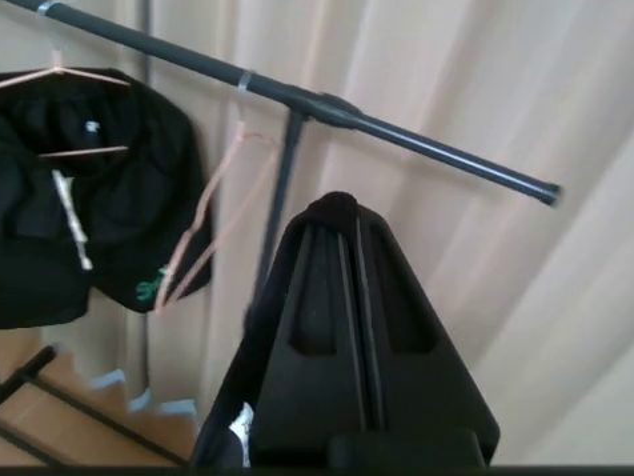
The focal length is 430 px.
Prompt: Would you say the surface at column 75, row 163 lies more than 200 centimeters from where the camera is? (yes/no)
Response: No

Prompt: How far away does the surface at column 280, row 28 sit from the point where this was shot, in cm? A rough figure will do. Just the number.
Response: 69

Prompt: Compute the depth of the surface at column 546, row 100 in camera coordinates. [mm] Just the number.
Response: 575

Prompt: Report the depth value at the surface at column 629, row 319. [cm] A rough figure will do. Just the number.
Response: 69

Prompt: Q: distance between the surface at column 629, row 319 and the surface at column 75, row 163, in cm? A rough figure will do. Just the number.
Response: 92

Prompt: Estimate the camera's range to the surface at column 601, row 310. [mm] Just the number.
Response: 697

